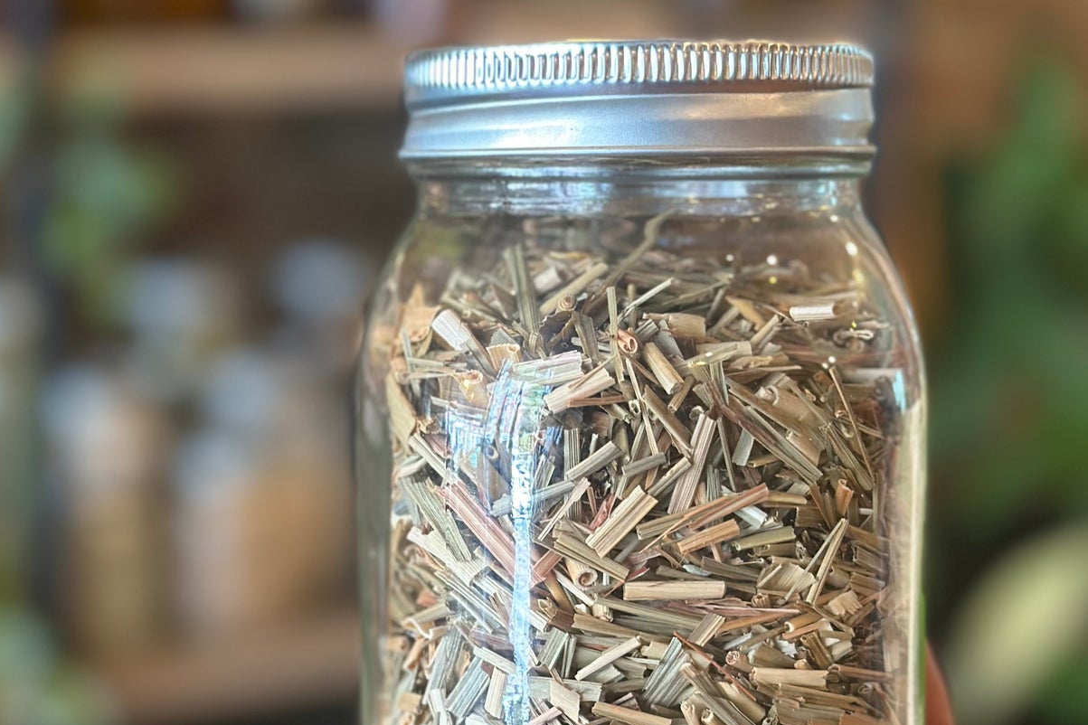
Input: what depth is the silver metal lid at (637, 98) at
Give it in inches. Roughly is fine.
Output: about 15 in
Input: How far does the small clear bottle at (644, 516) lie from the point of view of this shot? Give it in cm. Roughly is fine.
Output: about 37 cm
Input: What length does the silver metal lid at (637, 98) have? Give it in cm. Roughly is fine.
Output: about 7 cm
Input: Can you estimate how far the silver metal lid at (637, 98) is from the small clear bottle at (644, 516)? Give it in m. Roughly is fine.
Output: about 0.06 m
